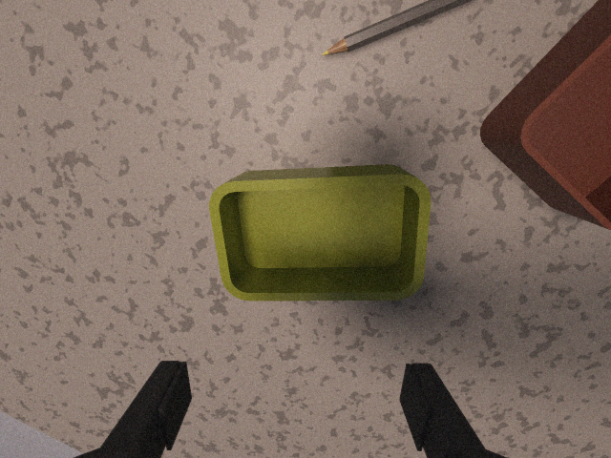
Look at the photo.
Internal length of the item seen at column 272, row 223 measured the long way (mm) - 103 mm
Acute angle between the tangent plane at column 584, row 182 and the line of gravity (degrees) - 90°
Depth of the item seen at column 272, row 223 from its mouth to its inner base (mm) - 31 mm
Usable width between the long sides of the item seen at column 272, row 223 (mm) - 61 mm
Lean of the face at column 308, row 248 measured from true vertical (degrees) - 90°
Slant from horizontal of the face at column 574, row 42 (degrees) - 90°
